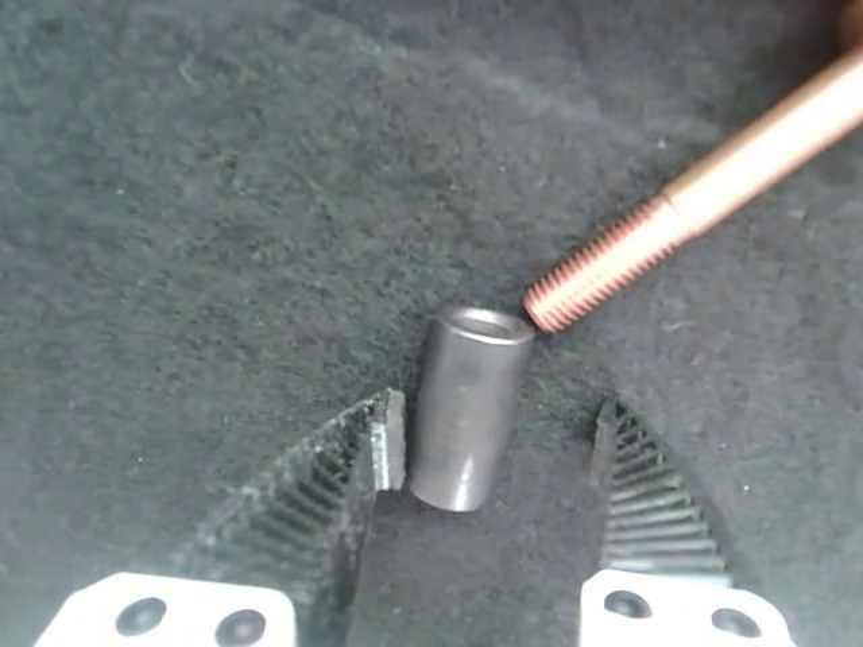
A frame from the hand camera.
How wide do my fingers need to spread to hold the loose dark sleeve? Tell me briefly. Probably around 1.9 cm.
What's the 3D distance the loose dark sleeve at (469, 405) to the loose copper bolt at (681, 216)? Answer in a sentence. I'd say 4.9 cm.
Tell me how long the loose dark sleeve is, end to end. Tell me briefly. 3.9 cm end to end.
